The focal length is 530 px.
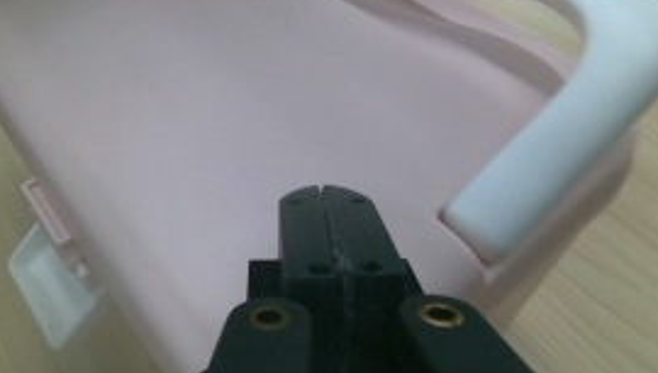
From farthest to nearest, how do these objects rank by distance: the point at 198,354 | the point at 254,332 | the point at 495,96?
the point at 495,96 > the point at 198,354 > the point at 254,332

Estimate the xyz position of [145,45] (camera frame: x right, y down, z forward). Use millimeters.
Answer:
(-61, -47, 170)

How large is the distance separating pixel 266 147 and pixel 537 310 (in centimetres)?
20.1

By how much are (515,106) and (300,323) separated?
9.4 cm

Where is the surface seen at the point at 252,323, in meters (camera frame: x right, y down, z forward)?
(-0.010, 0.018, 0.069)

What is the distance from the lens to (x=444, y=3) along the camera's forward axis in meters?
0.177

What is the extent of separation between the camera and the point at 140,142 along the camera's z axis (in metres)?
0.144

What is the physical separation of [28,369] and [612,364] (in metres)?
0.295

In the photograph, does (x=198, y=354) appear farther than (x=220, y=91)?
No

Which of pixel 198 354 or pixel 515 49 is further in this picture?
pixel 515 49

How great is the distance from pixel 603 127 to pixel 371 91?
6.3 centimetres

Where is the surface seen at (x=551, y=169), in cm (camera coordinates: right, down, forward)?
(4.3, -0.3, 10.7)

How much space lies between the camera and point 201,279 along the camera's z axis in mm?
108

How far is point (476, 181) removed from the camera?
11.1cm

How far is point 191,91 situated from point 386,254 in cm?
10.0

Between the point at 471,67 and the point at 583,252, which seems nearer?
the point at 471,67

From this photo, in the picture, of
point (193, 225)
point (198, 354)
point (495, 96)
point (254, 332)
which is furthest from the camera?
point (495, 96)

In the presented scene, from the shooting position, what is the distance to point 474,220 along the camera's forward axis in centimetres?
10.7

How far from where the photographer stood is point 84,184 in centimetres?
13.4

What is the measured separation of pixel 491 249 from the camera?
0.346 feet

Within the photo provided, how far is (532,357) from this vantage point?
0.268m

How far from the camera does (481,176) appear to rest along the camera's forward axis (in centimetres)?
11.1

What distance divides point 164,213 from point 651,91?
0.357 feet
